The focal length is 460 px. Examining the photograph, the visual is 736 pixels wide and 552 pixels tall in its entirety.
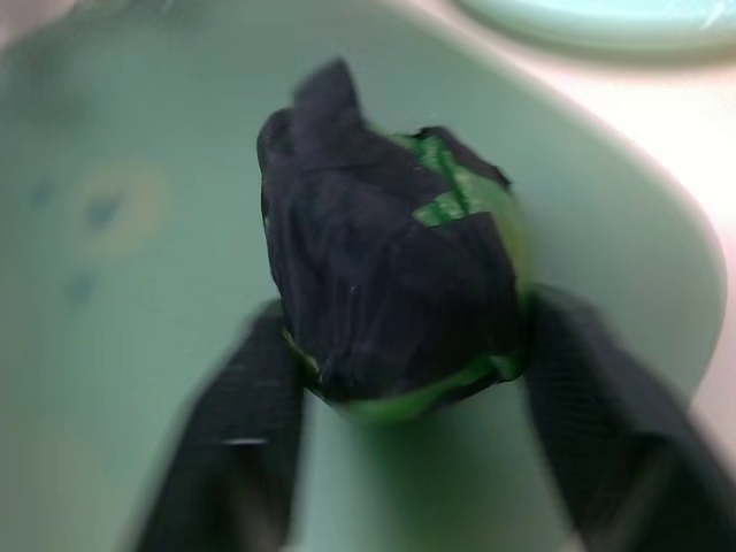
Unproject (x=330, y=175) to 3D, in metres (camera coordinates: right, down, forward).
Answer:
(-0.005, -0.017, 0.078)

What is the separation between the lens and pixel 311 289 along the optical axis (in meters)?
0.074

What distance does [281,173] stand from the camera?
82 mm

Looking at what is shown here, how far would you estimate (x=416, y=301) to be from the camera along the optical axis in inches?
2.70

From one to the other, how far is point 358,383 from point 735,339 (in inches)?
3.97

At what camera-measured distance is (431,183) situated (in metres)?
0.078

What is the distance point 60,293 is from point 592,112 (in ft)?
0.633

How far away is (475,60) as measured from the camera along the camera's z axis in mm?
185

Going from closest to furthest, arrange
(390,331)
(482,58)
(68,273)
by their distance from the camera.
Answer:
(390,331), (68,273), (482,58)

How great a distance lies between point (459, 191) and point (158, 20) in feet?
0.776

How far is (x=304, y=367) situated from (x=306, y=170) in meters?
0.034

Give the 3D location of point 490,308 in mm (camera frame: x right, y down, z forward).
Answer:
(21, 5, 73)

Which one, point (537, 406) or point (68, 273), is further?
point (68, 273)

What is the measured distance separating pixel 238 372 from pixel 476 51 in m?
0.172

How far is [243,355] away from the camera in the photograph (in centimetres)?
7.8

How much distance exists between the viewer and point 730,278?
11.9cm

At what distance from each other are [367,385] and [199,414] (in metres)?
0.025

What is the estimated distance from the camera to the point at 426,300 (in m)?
0.069

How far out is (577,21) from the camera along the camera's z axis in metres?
0.184

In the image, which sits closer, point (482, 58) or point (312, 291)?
point (312, 291)

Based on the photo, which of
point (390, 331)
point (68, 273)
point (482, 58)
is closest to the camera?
point (390, 331)

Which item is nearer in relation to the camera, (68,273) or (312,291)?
(312,291)

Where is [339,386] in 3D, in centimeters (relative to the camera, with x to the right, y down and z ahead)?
(-0.4, 1.8, 7.2)
